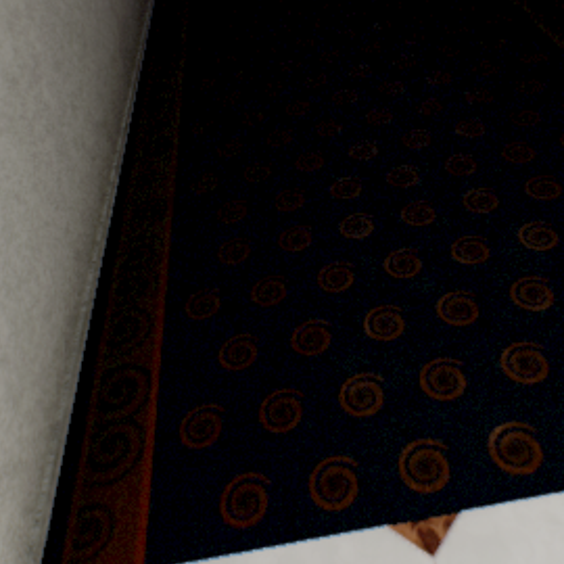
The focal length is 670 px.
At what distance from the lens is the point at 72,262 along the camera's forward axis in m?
2.19

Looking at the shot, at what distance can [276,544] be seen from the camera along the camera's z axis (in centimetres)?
165

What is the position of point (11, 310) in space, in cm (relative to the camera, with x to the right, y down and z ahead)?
(-69, 5, 174)

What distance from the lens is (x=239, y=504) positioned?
1726mm

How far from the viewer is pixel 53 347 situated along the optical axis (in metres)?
1.97

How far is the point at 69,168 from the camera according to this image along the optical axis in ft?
7.52

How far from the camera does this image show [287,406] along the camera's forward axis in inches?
74.2

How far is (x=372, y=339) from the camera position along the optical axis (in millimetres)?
1982

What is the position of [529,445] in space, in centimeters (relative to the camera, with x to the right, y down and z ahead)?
(58, 36, 168)

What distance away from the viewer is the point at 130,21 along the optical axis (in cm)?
355

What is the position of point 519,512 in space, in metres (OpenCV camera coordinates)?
(0.52, 0.48, 1.59)

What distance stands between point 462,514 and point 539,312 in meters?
0.62

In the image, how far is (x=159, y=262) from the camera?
239 cm
